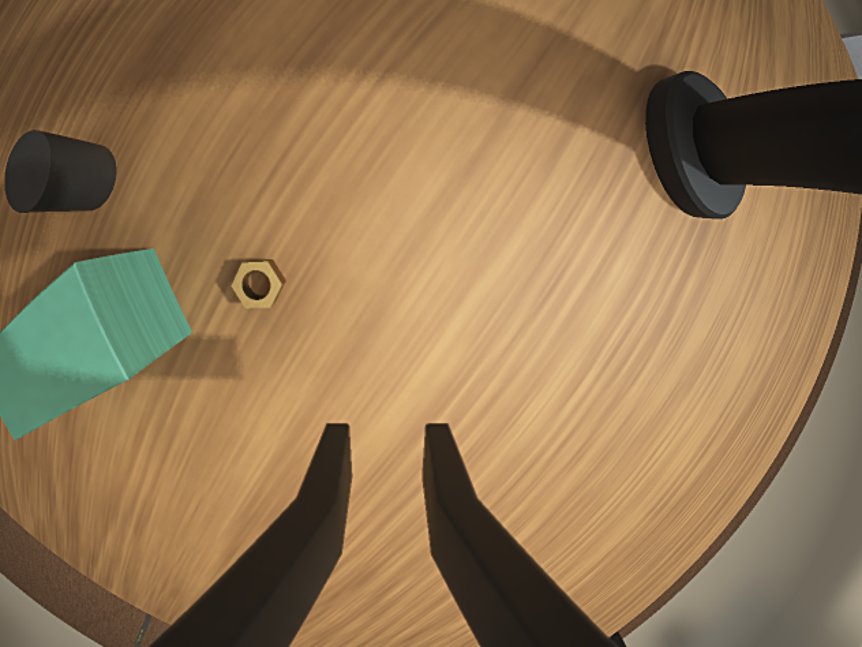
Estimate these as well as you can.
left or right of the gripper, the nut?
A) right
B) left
B) left
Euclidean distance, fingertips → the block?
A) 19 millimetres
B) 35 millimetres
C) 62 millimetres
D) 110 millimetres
D) 110 millimetres
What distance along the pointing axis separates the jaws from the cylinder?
20 millimetres
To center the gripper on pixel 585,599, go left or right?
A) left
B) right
B) right
